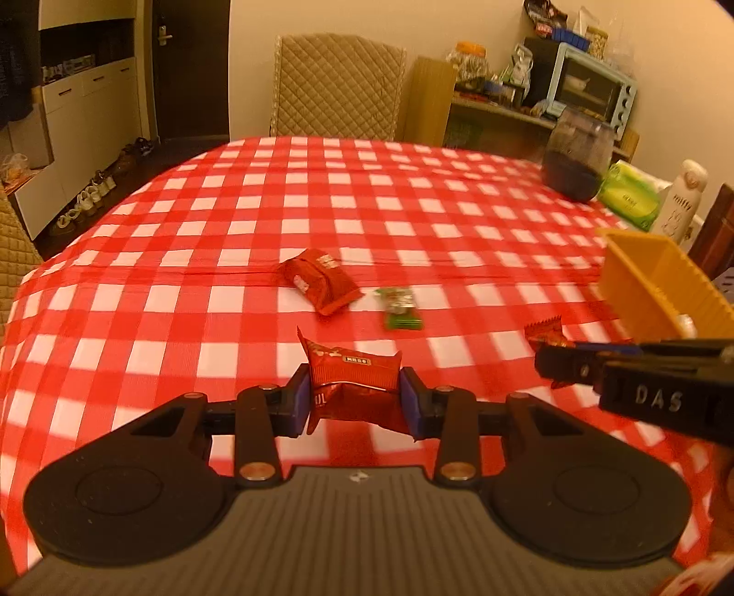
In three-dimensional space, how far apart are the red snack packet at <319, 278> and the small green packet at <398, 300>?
6.1 cm
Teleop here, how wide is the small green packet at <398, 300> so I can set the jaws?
2.4 cm
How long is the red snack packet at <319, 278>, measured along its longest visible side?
5.2 cm
